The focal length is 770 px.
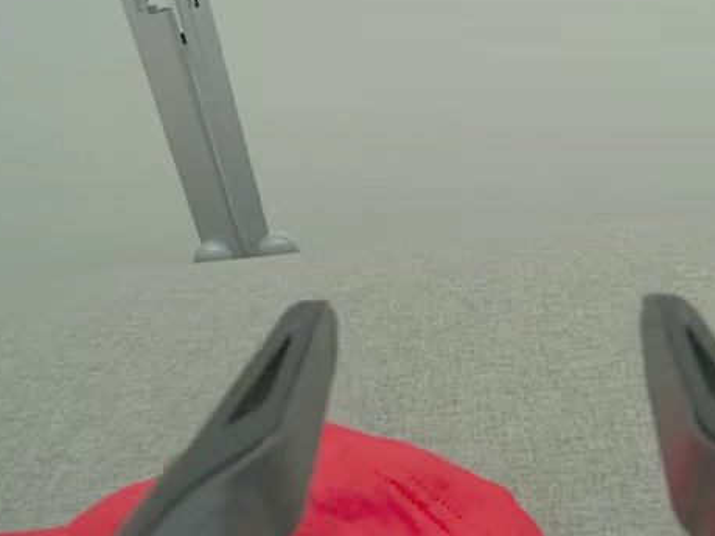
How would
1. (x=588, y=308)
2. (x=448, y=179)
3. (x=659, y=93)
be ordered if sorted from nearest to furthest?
1. (x=588, y=308)
2. (x=659, y=93)
3. (x=448, y=179)

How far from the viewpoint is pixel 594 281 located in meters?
0.37

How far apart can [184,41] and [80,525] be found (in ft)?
1.86

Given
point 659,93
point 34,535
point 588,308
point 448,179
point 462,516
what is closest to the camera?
point 462,516

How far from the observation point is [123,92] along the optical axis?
74.5cm

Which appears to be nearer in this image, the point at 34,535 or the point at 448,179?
the point at 34,535

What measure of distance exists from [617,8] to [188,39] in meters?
0.38

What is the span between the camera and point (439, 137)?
722mm

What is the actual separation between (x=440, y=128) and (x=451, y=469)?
21.04 inches

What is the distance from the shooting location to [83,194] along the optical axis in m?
0.80

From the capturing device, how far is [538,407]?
0.29 m

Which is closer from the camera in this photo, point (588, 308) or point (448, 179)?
point (588, 308)

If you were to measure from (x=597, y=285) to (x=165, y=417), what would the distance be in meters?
0.21

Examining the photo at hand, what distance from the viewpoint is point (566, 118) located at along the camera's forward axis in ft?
2.28

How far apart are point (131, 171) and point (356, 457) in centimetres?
61.7

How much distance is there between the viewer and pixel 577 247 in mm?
406

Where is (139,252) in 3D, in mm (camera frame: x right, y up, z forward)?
(-222, 17, 827)

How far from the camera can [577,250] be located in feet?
1.32

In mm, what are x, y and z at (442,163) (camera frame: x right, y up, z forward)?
(83, 101, 734)

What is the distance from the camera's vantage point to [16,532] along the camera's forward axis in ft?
0.95

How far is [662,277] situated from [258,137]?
1.552 ft

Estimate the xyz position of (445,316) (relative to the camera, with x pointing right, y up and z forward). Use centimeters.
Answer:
(4.3, -2.3, 36.4)
